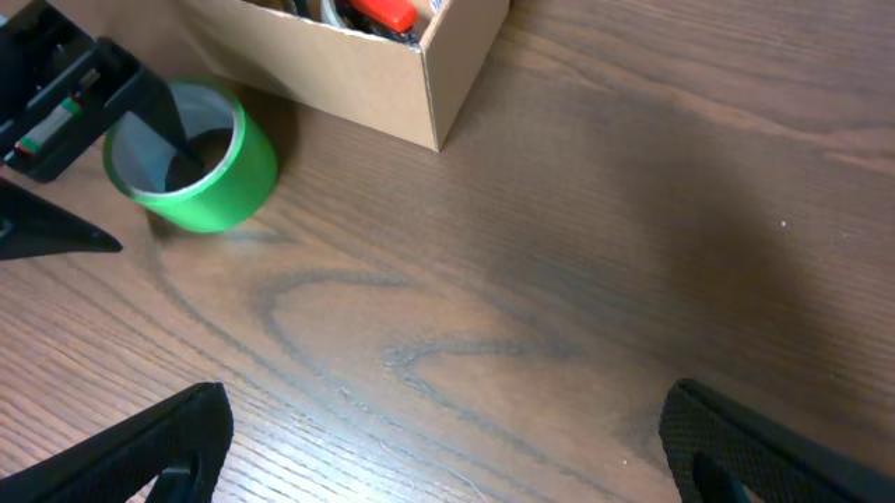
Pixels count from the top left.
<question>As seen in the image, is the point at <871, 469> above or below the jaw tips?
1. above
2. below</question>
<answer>2. below</answer>
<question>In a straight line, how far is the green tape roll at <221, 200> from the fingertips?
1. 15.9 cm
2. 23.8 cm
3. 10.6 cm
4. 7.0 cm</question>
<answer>2. 23.8 cm</answer>
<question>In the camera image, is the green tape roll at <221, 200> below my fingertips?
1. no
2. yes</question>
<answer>1. no</answer>
